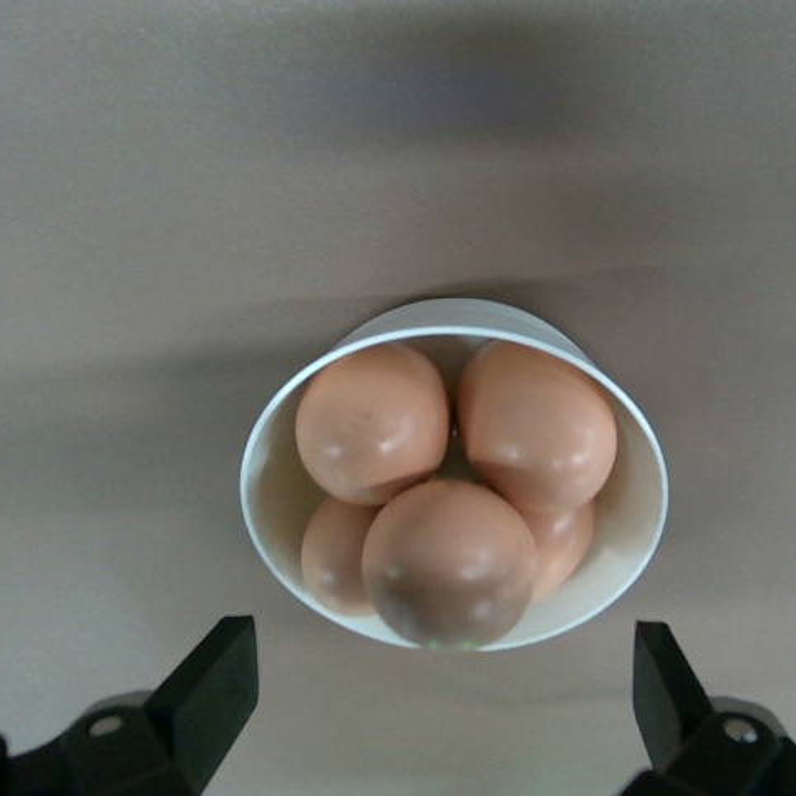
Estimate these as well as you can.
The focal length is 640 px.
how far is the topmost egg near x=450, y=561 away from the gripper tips Distance is 21 mm.
